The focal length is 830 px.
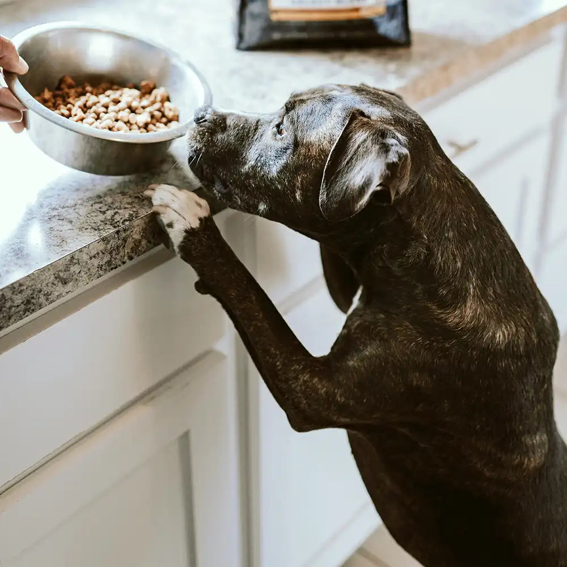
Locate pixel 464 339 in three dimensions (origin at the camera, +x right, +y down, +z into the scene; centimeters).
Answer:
(25, 8, 116)

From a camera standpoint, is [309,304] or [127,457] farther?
[309,304]

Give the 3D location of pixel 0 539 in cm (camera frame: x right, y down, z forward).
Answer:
(-35, 32, 103)

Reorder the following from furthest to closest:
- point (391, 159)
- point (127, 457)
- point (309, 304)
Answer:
point (309, 304) → point (127, 457) → point (391, 159)

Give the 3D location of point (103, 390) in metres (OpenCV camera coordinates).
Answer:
(-0.24, 0.14, 1.10)

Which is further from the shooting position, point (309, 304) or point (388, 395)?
point (309, 304)

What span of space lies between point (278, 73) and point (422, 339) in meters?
0.58

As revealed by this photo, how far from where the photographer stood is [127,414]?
3.82ft

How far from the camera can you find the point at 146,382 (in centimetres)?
118

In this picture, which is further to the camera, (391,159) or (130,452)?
(130,452)

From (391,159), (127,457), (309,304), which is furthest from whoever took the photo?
(309,304)

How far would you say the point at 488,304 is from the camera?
1.16 meters

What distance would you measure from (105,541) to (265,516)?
1.36ft

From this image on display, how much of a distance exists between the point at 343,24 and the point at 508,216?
68 cm

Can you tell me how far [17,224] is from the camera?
1.03 metres

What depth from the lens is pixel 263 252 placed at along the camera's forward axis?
131 centimetres

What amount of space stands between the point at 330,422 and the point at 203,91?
52 cm

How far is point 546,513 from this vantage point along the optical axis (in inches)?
52.6

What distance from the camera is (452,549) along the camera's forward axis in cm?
142

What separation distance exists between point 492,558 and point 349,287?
514 mm

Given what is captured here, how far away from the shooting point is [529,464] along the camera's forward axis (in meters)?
1.28

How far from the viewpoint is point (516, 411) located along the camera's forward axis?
1226 mm

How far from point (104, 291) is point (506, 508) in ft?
2.40
